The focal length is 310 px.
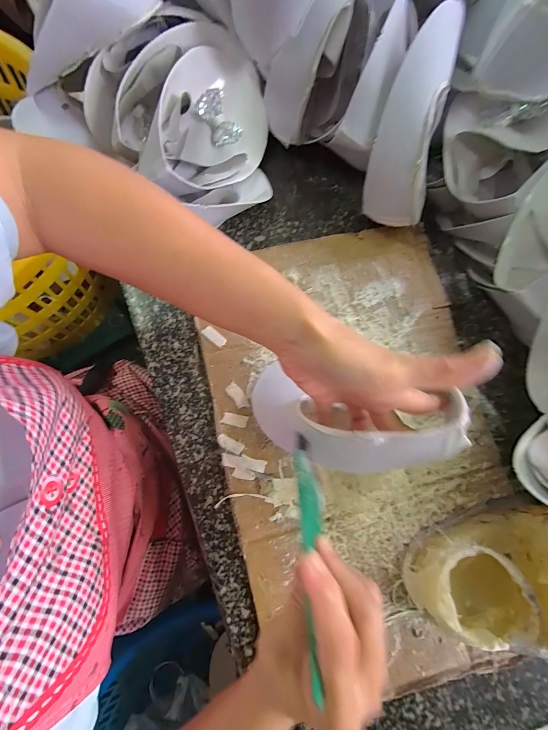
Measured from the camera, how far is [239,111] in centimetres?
37.3

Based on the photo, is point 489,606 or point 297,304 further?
point 489,606

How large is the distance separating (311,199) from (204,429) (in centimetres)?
31.0

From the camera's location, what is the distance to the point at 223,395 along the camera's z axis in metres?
0.317

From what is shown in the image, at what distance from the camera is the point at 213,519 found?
0.292 m

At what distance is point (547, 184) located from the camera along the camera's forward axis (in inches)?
12.43

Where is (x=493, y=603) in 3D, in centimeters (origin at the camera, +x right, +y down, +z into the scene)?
(17.7, 19.4, 25.2)

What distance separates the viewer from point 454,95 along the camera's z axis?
0.360 m

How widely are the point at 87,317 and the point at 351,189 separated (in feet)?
1.594

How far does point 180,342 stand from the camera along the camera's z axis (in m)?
0.338

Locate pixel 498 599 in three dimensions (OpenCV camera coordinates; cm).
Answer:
(18.0, 19.0, 25.2)

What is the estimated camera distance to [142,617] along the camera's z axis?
34.0 centimetres

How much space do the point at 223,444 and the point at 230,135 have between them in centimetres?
35.9

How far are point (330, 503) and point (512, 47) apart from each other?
0.455 meters

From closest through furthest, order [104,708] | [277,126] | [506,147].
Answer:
[506,147] → [277,126] → [104,708]

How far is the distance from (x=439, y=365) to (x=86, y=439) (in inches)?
9.56

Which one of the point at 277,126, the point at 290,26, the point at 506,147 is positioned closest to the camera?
the point at 290,26

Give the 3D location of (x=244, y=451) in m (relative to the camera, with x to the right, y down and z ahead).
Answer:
(-0.031, 0.088, 0.304)

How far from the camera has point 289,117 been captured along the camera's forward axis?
37.2 centimetres

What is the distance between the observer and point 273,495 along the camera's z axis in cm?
29.1

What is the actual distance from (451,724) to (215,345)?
15.50 inches

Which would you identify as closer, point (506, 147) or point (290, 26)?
point (290, 26)

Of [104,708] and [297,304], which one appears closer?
[297,304]
